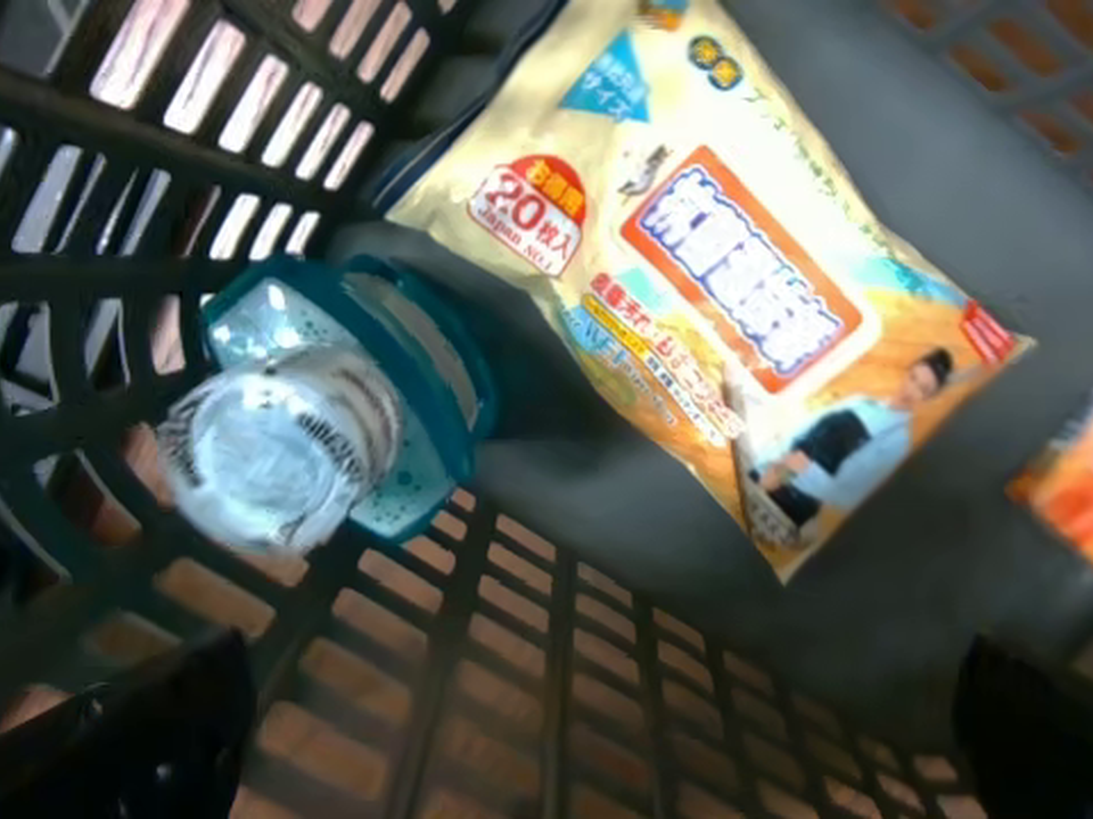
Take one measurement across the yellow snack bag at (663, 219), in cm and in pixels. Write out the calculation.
Actual size ≈ 19.4 cm
Opposite edges: (513, 71), (904, 456)
Size in the image = √((904 - 513)² + (456 - 71)²) = 549 px
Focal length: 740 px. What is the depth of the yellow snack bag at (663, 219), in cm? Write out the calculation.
Distance from the camera = focal length · actual size / size in the image = 740 · 19.4 / 549 = 26.1 cm
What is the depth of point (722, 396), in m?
0.269
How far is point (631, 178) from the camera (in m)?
0.254
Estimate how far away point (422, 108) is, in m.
0.270
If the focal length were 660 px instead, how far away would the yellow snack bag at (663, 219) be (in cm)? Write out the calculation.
Distance from the camera = focal length · actual size / size in the image = 660 · 19.4 / 549 = 23.3 cm
